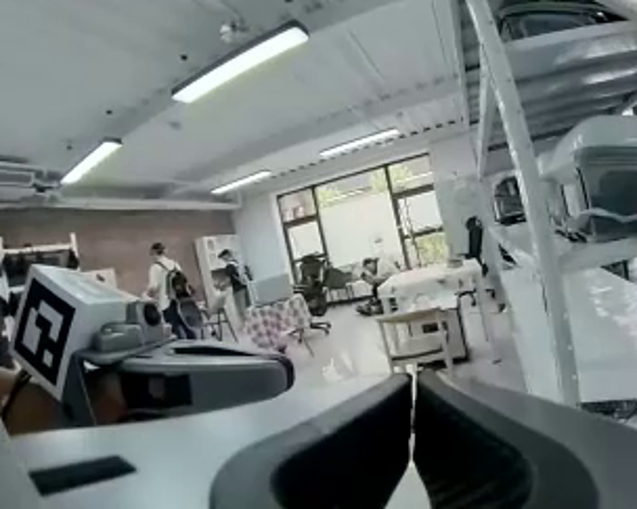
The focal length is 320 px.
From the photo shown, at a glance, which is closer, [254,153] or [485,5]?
[485,5]

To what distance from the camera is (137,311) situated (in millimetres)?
237

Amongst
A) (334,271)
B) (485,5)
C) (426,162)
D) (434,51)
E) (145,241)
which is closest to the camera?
(485,5)

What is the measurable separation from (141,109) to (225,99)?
0.853 m

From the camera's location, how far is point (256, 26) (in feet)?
7.055

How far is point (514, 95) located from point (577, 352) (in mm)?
842

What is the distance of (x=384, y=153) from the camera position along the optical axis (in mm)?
3894

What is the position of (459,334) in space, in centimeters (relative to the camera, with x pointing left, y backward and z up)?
(-104.1, -222.4, -63.3)

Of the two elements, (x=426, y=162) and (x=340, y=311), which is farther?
(x=340, y=311)

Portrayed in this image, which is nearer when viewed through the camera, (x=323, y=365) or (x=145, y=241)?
(x=323, y=365)

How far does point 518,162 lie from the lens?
0.426m

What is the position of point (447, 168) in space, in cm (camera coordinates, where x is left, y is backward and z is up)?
(-159.7, -368.5, 109.7)

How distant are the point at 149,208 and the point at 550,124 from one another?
5.161m

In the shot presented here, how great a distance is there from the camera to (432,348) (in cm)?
182.6

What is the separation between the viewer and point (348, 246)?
4170 mm

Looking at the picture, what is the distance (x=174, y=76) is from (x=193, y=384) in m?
3.192

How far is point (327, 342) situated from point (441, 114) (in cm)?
313.6

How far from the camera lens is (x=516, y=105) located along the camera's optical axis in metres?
0.412

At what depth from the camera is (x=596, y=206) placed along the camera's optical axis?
0.419m

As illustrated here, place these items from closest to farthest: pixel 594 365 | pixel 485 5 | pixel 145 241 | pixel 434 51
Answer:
pixel 485 5
pixel 594 365
pixel 434 51
pixel 145 241

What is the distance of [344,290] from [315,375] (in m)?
1.478

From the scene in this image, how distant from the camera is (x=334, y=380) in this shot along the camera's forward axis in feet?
9.198

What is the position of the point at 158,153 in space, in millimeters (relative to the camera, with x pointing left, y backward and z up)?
(2166, -4126, 1258)
